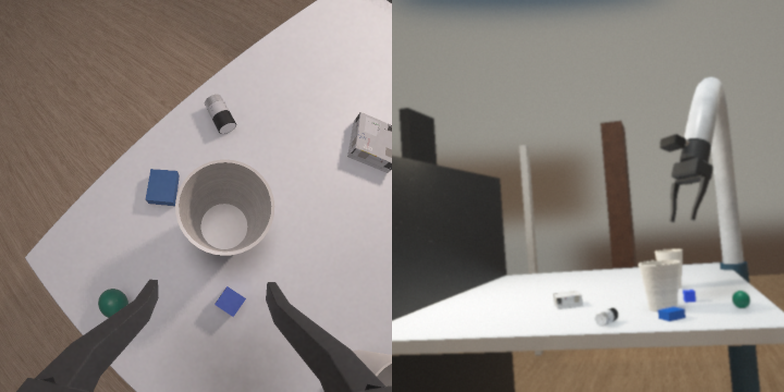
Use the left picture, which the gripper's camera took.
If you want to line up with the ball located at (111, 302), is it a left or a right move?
It's left for the ball located at (111, 302).

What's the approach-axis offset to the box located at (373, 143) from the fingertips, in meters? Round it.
The box located at (373, 143): 0.21m.

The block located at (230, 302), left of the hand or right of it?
Right!

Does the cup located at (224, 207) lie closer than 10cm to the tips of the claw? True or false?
False.

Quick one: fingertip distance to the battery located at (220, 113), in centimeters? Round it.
About 27cm straight-line.

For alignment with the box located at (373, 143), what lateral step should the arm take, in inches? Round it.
Something like 8in right.

